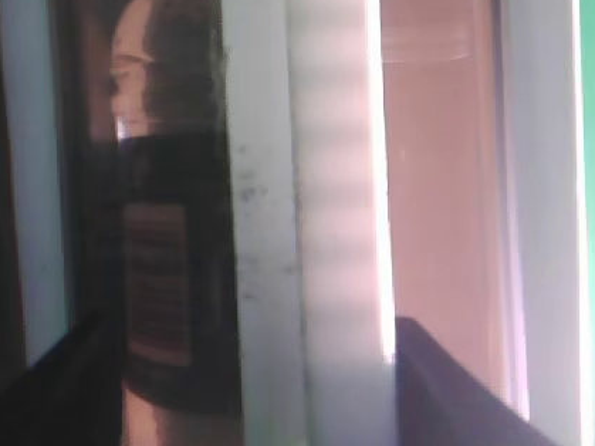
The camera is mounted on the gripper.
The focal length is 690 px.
The actual distance between point (352, 68) and point (75, 388) is close to 5.5 centimetres.
Seen from the camera, of point (563, 93) and point (75, 388) the further one is point (563, 93).
Point (465, 391) is at a depth of 9.5 centimetres.
Point (465, 391) lies at a distance from point (104, 333) of about 5.3 centimetres.
Looking through the camera, point (446, 439) is about 8.9 centimetres away.
Relative to the camera, point (104, 333) is deeper than point (352, 68) by 2.0 centimetres.
Along the camera's viewing axis, point (317, 141) is 8.8 centimetres out.
